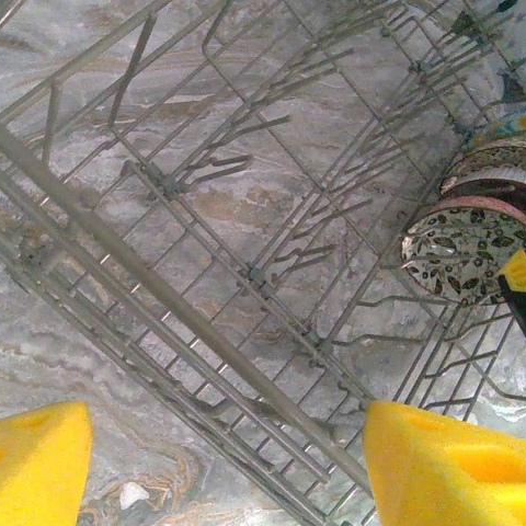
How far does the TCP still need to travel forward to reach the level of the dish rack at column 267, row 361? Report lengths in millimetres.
Approximately 237 millimetres.
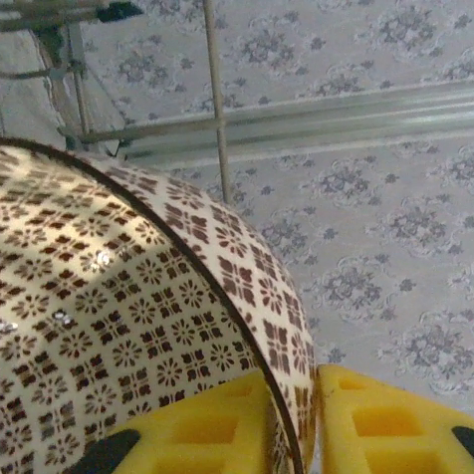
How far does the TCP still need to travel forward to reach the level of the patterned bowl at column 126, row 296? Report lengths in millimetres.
Approximately 36 millimetres.
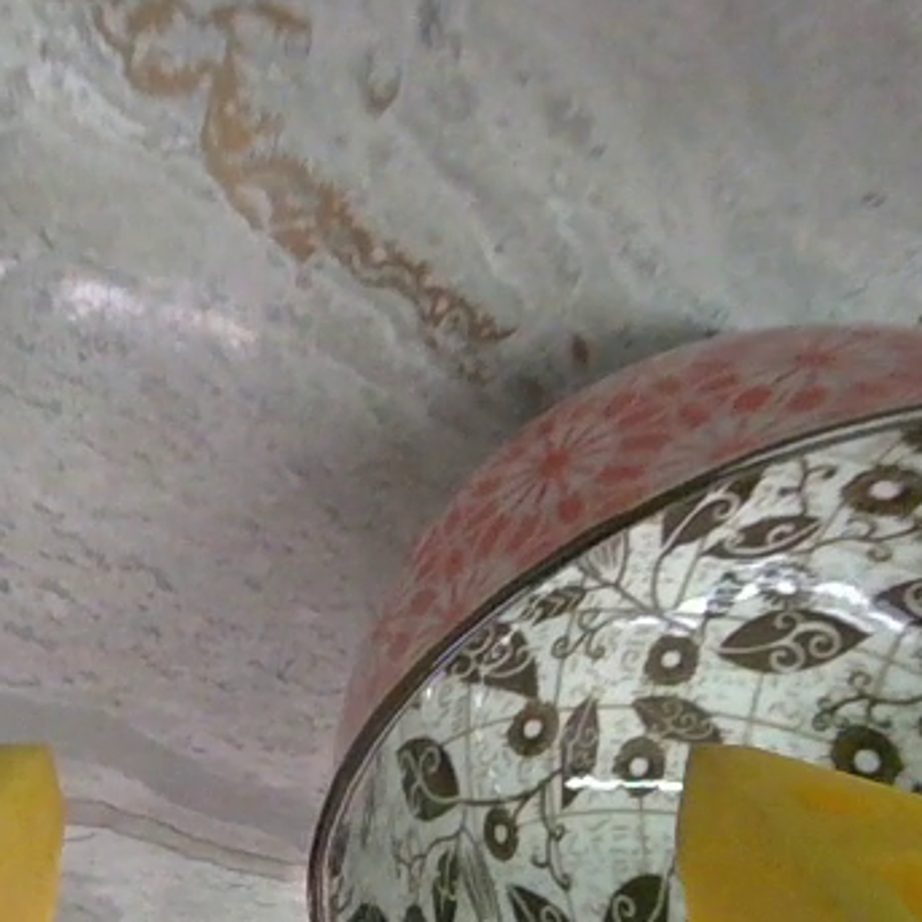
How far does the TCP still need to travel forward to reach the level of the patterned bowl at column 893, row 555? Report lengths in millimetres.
Approximately 62 millimetres.
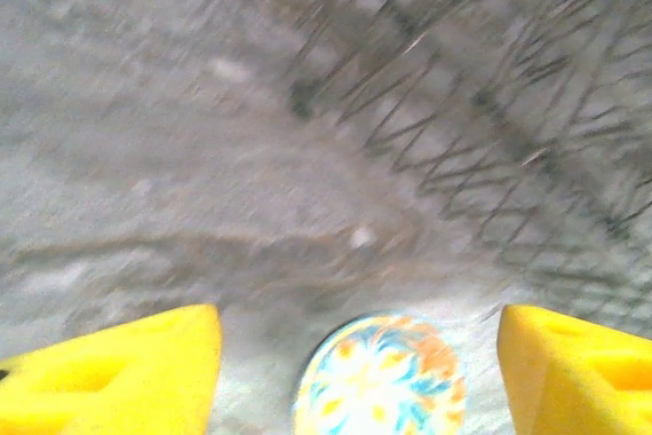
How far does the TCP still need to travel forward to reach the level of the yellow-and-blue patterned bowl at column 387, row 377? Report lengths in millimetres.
Approximately 170 millimetres.
